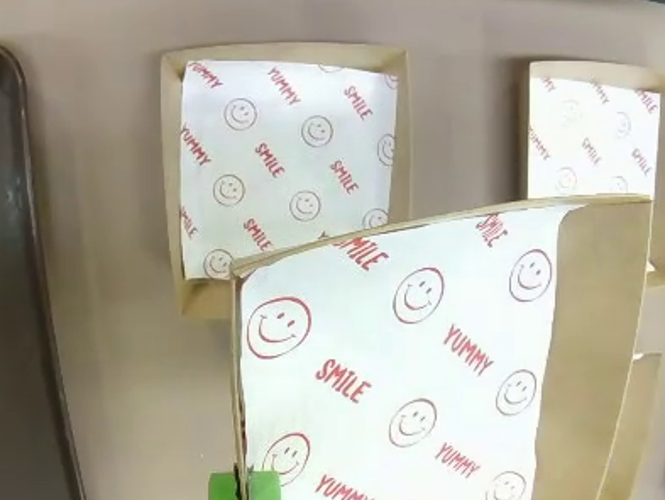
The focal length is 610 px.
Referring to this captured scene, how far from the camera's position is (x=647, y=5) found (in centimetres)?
38.0

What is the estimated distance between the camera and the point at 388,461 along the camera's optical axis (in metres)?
0.185

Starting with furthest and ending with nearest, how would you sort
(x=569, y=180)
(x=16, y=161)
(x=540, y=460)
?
(x=569, y=180), (x=16, y=161), (x=540, y=460)

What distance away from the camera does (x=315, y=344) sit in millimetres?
158

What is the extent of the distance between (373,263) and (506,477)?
0.115 m

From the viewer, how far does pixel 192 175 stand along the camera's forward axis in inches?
13.49

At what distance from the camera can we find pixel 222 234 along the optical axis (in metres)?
0.352

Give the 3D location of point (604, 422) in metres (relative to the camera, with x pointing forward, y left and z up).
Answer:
(0.209, -0.104, -0.061)

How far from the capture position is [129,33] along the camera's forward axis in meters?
0.321

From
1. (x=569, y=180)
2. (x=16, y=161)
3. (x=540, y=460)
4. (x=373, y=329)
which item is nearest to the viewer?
(x=373, y=329)

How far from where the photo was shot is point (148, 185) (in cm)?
34.0

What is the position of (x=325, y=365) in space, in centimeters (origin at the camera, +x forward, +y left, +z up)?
(16.2, 0.2, -3.1)

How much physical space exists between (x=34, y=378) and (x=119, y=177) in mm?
137

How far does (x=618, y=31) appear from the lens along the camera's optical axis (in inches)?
14.96

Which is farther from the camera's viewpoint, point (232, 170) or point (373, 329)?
point (232, 170)

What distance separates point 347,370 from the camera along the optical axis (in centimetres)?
16.6

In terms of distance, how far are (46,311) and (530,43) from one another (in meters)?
0.344

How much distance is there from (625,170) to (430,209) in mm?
150

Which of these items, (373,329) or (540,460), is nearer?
(373,329)

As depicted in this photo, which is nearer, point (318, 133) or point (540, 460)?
point (540, 460)

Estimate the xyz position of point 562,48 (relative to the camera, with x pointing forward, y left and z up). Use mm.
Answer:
(374, -153, 134)

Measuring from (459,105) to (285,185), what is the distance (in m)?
0.118

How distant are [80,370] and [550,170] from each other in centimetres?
32.5
